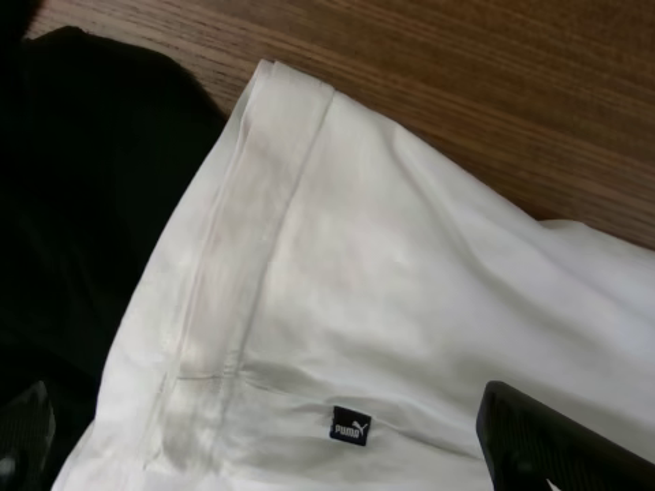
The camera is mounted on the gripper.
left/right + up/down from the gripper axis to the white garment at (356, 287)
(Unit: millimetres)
It's 38 mm to the right and 27 mm down in the gripper's frame.
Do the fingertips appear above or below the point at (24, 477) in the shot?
In the shot, the fingertips are above the point at (24, 477).
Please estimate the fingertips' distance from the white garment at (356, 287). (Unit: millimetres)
Looks like 103 mm.
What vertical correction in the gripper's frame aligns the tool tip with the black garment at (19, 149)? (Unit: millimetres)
In the gripper's frame, the vertical correction needed to align with the black garment at (19, 149) is 33 mm up.
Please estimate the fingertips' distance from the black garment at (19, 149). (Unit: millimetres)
Looks like 134 mm.
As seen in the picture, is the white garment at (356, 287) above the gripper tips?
Yes.
